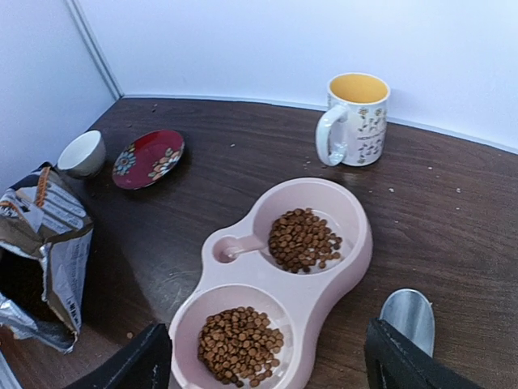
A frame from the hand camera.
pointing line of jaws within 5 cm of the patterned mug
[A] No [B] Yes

A

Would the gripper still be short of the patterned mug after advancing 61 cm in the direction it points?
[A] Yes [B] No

B

